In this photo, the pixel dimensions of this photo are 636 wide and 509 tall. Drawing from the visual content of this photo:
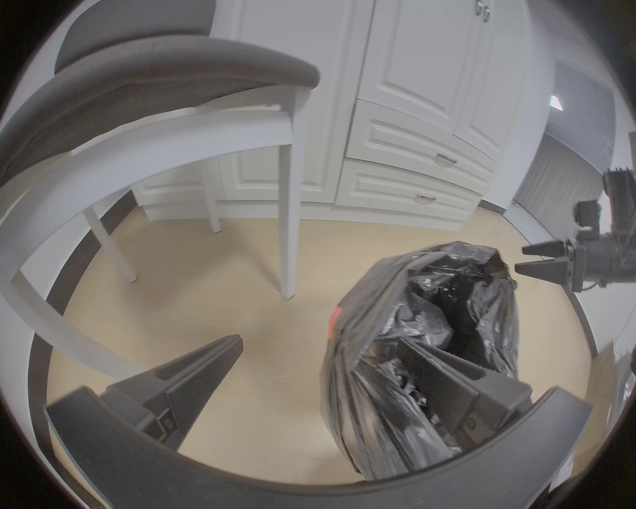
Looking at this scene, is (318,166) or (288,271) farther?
(318,166)

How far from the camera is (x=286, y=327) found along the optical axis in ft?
1.22

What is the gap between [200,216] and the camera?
1.954 ft

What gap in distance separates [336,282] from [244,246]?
31.4 cm

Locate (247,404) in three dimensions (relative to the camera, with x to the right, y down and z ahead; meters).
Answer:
(-0.133, 0.282, 0.245)

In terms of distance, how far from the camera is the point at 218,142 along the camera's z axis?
118mm

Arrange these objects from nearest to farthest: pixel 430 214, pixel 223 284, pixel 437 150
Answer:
pixel 223 284 → pixel 437 150 → pixel 430 214

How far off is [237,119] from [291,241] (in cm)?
20.1

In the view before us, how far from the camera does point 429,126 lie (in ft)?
1.39

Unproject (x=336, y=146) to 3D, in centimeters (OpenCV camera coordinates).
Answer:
(5.8, -33.9, 47.7)

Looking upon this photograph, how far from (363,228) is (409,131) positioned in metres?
0.40

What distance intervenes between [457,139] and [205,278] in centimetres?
97.3

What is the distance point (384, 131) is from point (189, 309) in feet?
2.45

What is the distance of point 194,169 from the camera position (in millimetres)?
451

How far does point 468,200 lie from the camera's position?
0.67m

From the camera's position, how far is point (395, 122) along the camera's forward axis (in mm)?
420

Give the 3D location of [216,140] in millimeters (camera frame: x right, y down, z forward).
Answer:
(-87, -98, 115)

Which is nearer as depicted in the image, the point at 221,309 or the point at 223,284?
the point at 221,309

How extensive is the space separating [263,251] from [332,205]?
31.4 cm

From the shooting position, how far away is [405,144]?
0.47m

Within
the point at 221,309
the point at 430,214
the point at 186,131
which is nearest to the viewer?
the point at 186,131

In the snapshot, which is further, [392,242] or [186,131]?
[392,242]

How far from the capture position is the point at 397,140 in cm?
46.2
